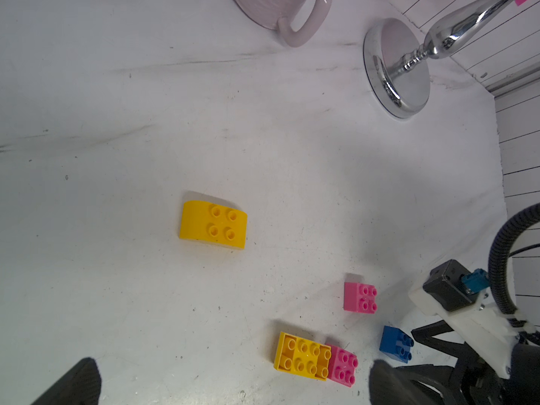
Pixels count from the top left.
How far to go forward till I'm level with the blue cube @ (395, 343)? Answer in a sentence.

In the gripper's forward direction, the gap from the tips to the blue cube @ (395, 343) measures 0.161 meters.

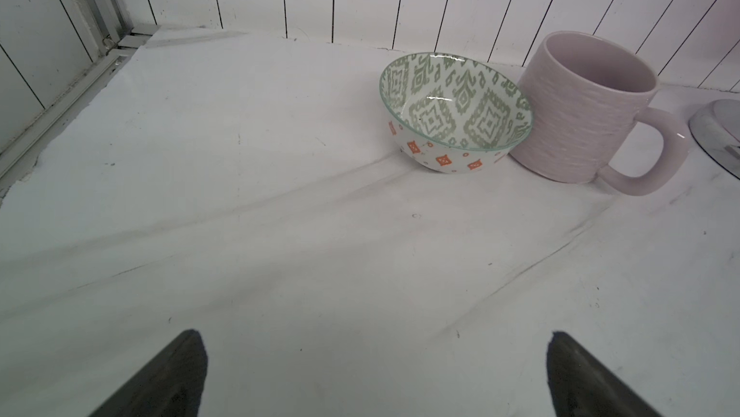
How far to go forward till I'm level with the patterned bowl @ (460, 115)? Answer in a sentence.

In the gripper's forward direction, the gap from the tips to the patterned bowl @ (460, 115) measures 0.200 meters.

